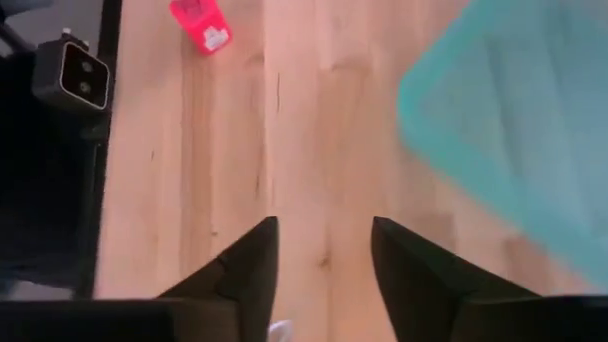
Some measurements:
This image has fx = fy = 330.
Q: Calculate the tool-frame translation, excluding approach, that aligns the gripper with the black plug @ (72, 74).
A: left: 18.9 centimeters, up: 4.3 centimeters
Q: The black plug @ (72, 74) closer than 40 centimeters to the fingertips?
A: yes
